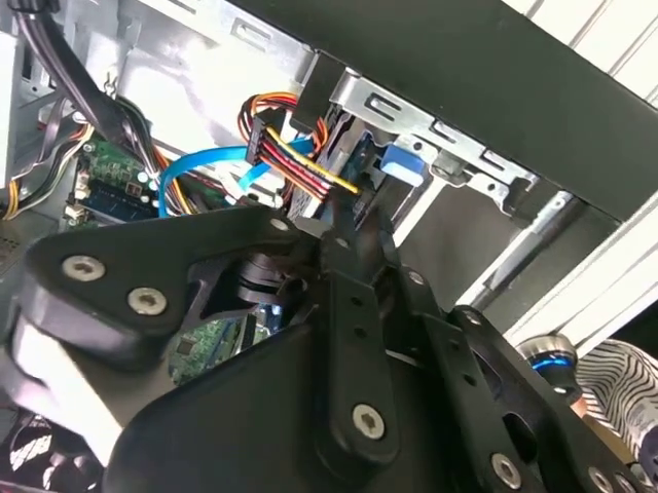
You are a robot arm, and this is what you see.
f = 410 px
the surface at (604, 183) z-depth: 6 in
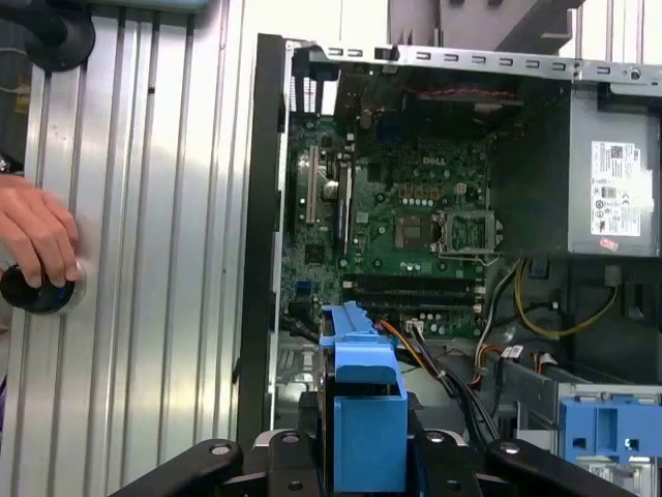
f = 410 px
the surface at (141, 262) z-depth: 19 in
